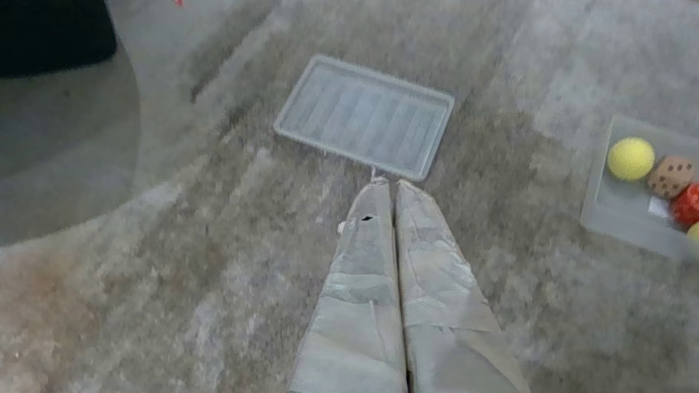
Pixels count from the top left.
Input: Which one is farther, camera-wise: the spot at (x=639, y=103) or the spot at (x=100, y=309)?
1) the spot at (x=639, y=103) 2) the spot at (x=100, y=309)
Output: 1)
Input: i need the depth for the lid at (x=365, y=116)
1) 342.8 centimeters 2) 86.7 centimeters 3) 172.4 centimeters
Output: 2)
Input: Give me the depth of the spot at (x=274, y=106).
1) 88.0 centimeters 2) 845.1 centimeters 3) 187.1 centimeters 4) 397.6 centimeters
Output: 1)
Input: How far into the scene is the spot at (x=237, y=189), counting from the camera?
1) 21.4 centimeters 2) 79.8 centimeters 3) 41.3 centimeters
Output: 2)
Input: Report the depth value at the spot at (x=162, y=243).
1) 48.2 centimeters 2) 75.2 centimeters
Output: 2)
